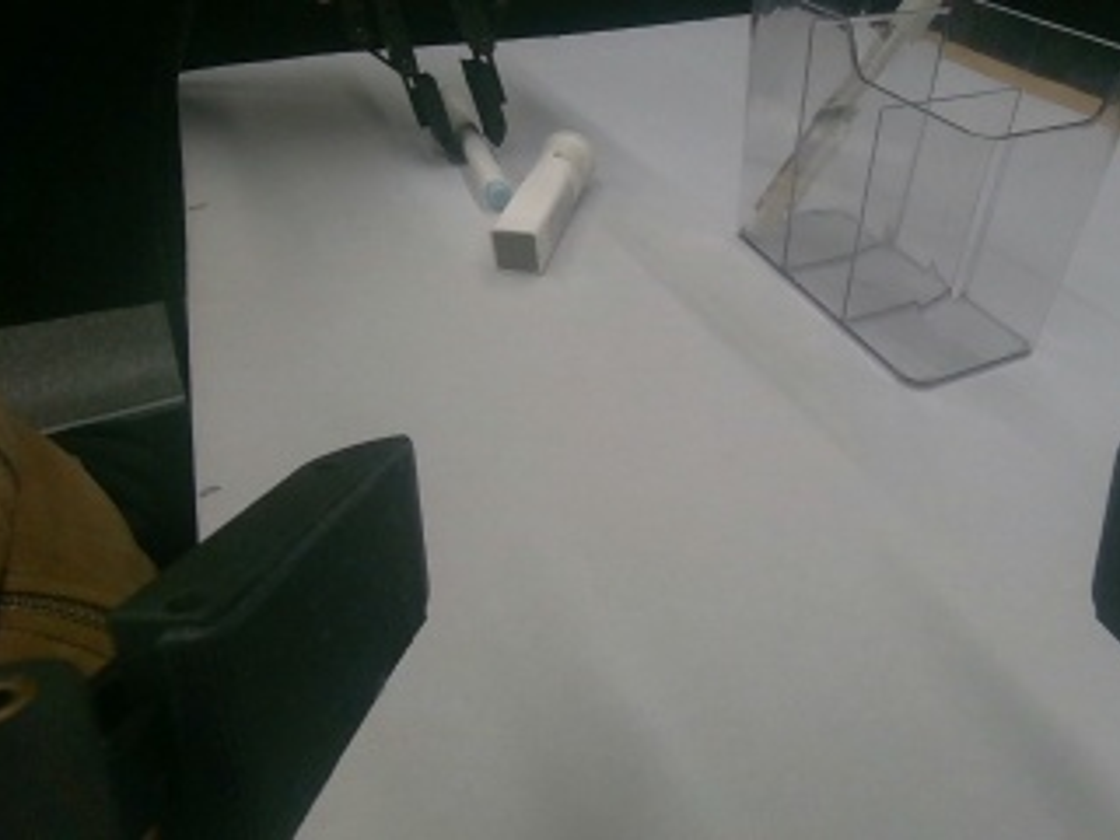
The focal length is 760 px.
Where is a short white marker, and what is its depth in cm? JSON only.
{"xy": [537, 215], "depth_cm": 30.6}
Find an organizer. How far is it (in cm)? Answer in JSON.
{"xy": [932, 159], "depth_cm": 21.8}
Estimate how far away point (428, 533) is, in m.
0.203
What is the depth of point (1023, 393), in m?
0.261
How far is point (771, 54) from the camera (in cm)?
27.7
